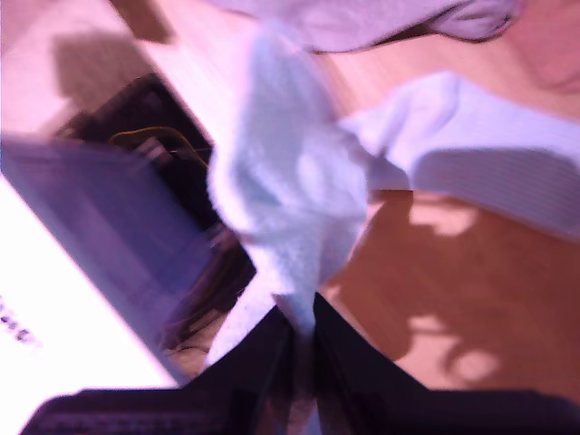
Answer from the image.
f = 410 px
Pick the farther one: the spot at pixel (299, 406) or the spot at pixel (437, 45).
spot at pixel (437, 45)
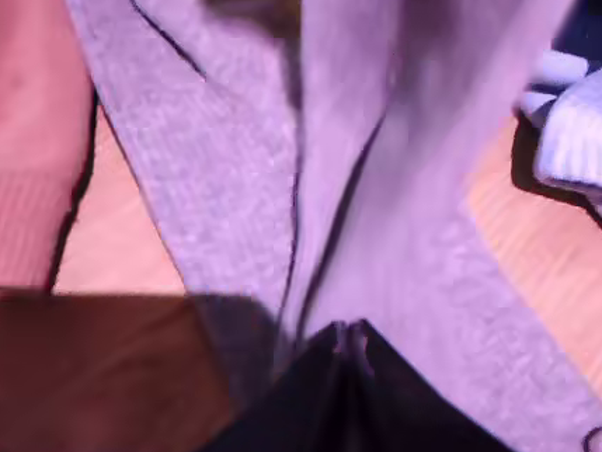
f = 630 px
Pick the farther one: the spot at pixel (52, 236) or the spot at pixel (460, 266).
spot at pixel (460, 266)
